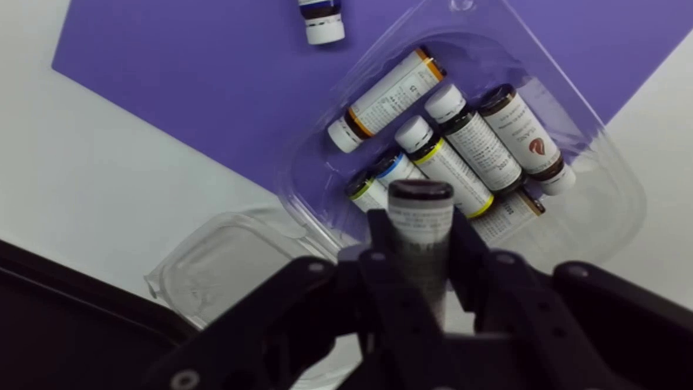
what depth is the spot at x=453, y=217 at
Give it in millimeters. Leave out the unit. 162
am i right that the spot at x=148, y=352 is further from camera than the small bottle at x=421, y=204 yes
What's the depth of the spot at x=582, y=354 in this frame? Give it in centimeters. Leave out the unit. 8.2
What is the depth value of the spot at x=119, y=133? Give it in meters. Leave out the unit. 0.299
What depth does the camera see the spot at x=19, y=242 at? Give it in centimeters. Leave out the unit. 34.2
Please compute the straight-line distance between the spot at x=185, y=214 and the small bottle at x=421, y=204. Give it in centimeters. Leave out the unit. 22.7
